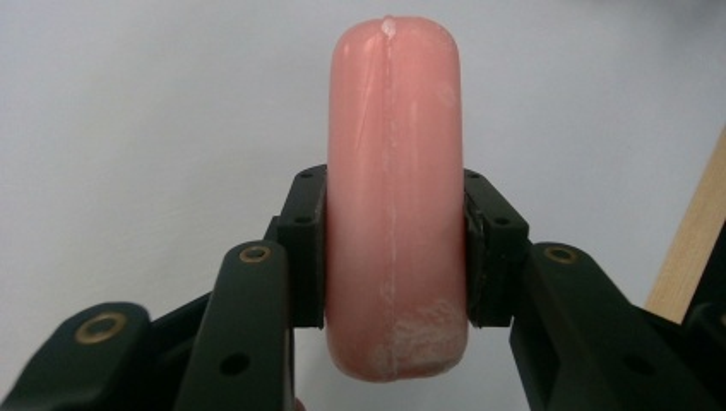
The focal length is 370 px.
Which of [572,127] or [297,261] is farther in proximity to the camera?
[572,127]

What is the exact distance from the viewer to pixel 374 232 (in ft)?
0.229

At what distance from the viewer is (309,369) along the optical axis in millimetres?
149

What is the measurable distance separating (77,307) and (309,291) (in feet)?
0.417

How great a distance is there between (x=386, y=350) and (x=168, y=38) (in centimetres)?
17.6

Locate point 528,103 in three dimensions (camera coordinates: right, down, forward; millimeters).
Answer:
(79, -49, 177)

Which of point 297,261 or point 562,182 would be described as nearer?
point 297,261

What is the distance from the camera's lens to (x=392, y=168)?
0.069 m

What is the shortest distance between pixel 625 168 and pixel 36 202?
26.4 centimetres

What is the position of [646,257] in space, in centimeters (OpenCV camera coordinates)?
(12.9, 2.4, 16.8)

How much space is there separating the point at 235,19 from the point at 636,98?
199mm

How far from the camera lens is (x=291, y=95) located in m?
0.171

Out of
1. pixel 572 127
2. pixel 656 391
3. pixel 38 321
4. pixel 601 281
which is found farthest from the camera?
pixel 572 127

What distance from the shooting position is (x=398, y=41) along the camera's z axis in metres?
0.068

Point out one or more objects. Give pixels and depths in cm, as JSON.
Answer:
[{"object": "pink sausage", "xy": [394, 190], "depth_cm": 6.9}]

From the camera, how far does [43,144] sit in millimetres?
160

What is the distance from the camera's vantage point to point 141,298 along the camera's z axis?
15.0 centimetres

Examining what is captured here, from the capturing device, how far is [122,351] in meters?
0.051
